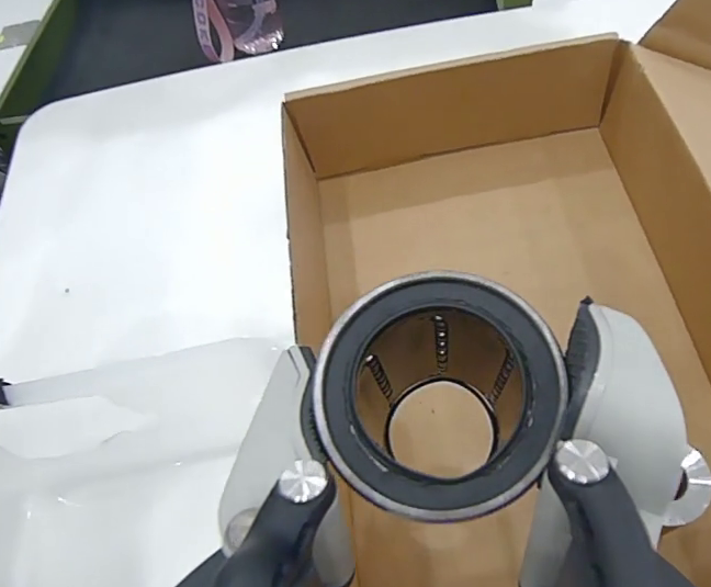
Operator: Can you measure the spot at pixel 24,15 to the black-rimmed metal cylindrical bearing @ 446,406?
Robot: 83.3 inches
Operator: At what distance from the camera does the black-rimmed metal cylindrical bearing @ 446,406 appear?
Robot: 11.0 inches
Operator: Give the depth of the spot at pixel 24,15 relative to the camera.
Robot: 73.2 inches
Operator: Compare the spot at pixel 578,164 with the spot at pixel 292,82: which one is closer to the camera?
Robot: the spot at pixel 578,164
